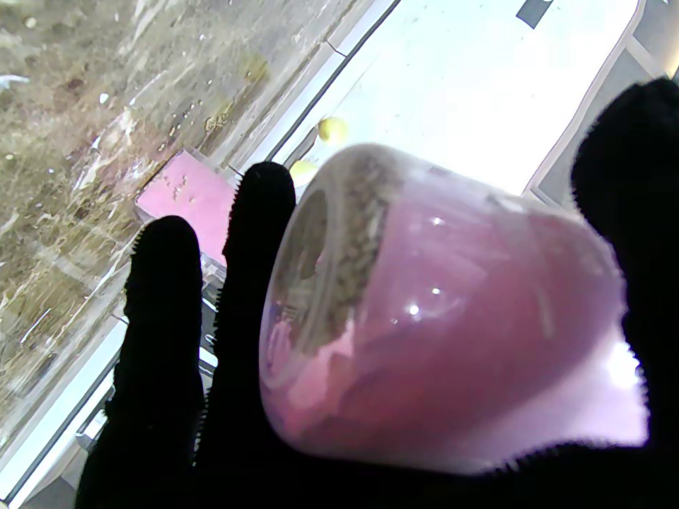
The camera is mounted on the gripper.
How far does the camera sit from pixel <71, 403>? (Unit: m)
0.447 metres.
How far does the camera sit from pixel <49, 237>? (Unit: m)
0.188 metres.
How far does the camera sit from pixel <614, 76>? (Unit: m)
0.603 metres.
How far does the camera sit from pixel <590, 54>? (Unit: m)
0.593 metres.
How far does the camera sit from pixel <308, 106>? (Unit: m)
0.549 metres.
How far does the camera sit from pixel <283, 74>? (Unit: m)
0.390 metres.
